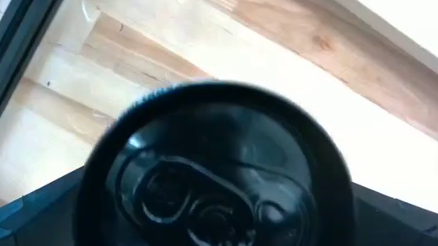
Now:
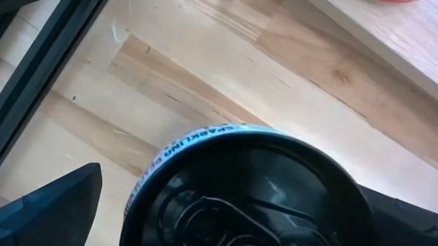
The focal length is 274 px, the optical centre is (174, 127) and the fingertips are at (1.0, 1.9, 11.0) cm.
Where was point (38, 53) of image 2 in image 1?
[4, 37]
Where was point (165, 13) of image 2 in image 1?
out of view
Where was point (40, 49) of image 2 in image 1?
[5, 32]
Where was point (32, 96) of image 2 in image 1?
[3, 84]
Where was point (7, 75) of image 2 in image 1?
out of view
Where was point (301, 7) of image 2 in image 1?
out of view
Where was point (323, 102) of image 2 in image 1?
[303, 68]
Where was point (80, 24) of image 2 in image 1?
[47, 4]
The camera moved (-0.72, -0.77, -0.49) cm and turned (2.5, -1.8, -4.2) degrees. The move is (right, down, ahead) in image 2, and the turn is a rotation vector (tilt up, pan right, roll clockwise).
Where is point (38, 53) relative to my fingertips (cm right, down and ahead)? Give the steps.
In image 1: (4, 37)
Lens distortion: small
With the camera's turn undone = (4, 37) rotated by (-2.5, 1.8, 4.2) degrees = (24, 40)
Disparity in x = 24 - 38 = -14 px
Pixels from centre = 24 - 174 = -150 px
Depth = (focal length × move right - pixels from centre × move ahead) / disparity = (274 × (-0.72) - (-150) × (-0.49)) / (-14) = (-197.28 - 73.5) / (-14) = -270.78 / (-14) = 19.3 cm
Right of the camera = (x - centre x) × depth / focal length = (38 - 174) × 19.3 / 274 = -9.6 cm
Down from the camera = (y - centre y) × depth / focal length = (53 - 127) × 19.3 / 274 = -5.2 cm
Offset = (right, down, depth) - fingertips = (-9.6, -5.2, 19.3) - (1.0, 1.9, 11.0) = (-10.6, -7.1, 8.3) cm
Between the fingers? no
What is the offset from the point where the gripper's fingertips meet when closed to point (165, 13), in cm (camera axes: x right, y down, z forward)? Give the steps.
In image 1: out of view, so can't triangulate
Estimated depth ≈ 21.0 cm
Right of the camera = (x - centre x) × depth / focal length = (165 - 174) × 21.0 / 274 = -0.7 cm
Down from the camera = (y - centre y) × depth / focal length = (13 - 127) × 21.0 / 274 = -8.7 cm
Offset = (right, down, depth) - fingertips = (-0.7, -8.7, 21.0) - (1.0, 1.9, 11.0) = (-1.7, -10.6, 10.0) cm
Between the fingers? no
